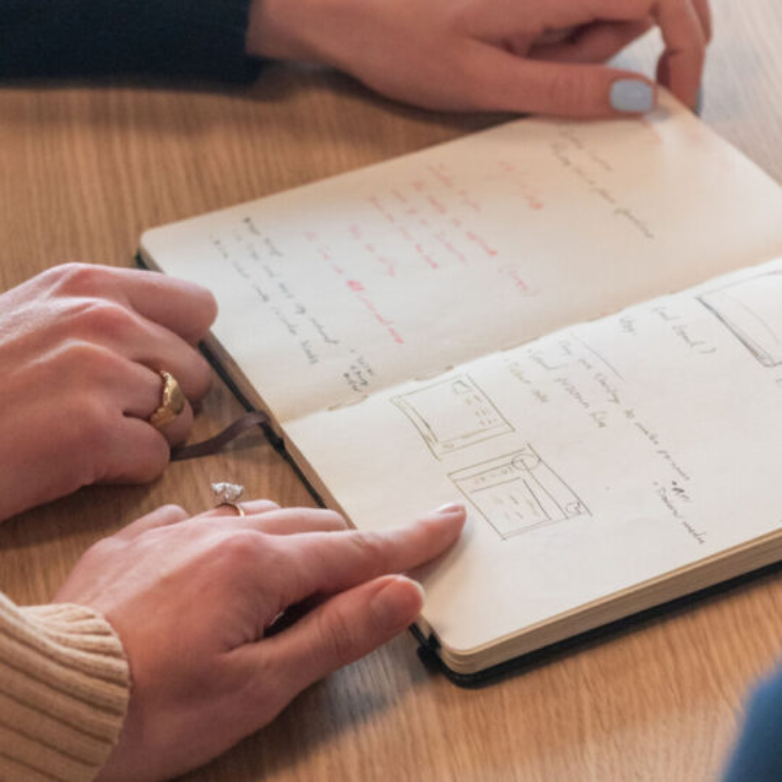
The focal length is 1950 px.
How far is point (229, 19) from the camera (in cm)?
82.9
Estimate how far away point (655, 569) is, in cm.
59.2
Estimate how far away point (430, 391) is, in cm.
66.4
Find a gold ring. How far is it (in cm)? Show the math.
Pixel: (168, 401)
Edges: (161, 427), (173, 375)
Size in pixels = √((173 − 161)² + (427 − 375)²) = 53 px
True size ≈ 1.8 cm
Distance = focal length × true size / size in pixels = 1950 × 1.8 / 53 = 66.2 cm
